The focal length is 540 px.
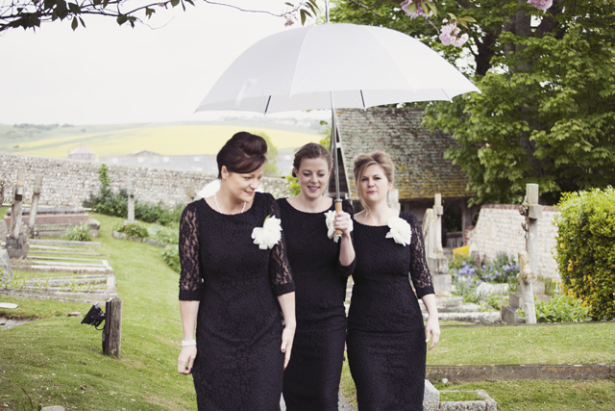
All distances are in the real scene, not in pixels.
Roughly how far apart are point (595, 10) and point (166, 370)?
46.7 feet

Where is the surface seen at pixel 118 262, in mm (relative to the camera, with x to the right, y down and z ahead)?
(-4609, 1384, 13125)

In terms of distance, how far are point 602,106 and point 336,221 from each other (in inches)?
546

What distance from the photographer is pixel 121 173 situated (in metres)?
27.2

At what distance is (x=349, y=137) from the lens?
18641 mm

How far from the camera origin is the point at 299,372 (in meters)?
3.26

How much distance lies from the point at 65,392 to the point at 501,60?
14121 mm

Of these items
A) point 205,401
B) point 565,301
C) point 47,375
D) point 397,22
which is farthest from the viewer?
point 397,22

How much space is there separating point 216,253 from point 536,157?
14.0 meters

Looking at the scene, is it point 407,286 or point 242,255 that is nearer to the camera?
point 242,255

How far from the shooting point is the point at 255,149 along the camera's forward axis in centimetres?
272

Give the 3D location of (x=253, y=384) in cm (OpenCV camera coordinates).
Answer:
(-28, 91, 274)

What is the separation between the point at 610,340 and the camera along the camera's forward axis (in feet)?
19.3

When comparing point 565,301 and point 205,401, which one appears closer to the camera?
point 205,401

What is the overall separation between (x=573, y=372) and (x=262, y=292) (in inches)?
143

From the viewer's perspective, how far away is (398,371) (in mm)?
3258

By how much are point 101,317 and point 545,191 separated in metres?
12.3

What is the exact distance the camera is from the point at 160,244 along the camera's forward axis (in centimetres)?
1811

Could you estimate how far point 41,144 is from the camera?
255 feet

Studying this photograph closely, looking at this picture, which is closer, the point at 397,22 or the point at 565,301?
the point at 565,301

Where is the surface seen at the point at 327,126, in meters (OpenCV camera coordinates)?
(0.82, -3.29, 22.45)

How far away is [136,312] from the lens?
8.27 m

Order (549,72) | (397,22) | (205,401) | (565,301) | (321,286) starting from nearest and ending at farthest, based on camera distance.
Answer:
(205,401) < (321,286) < (565,301) < (549,72) < (397,22)
